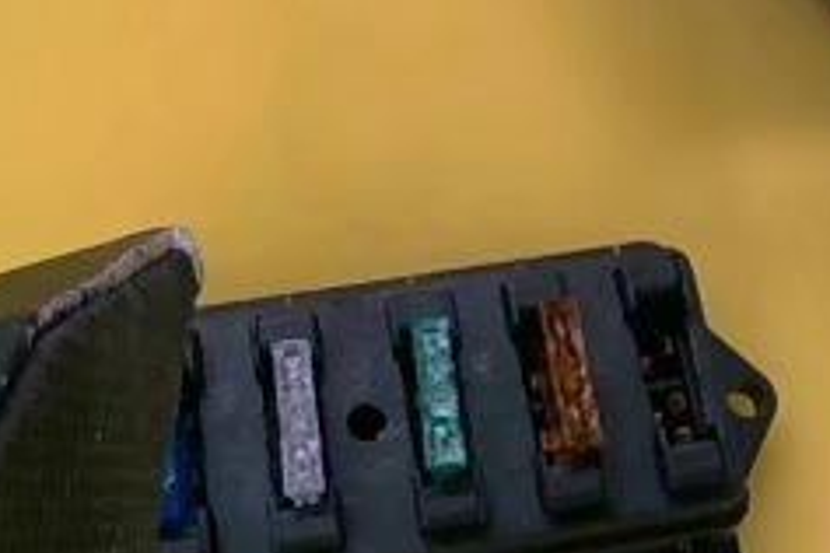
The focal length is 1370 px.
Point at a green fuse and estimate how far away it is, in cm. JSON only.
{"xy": [446, 460], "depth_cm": 15.9}
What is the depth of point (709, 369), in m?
0.171
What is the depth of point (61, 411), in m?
0.077
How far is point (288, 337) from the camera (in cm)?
16.7
